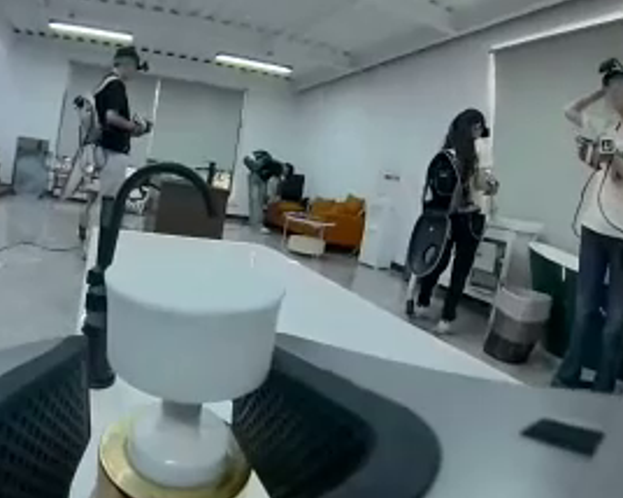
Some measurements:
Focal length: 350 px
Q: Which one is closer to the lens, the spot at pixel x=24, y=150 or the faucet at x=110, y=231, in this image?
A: The faucet at x=110, y=231
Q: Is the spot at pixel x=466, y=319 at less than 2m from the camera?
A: No
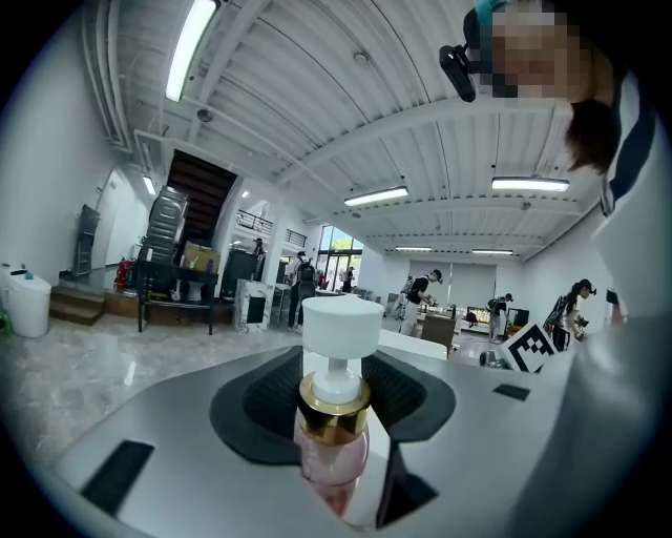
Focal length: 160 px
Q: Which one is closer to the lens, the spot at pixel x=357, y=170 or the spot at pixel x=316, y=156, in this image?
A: The spot at pixel x=316, y=156
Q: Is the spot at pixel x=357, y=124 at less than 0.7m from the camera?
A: No
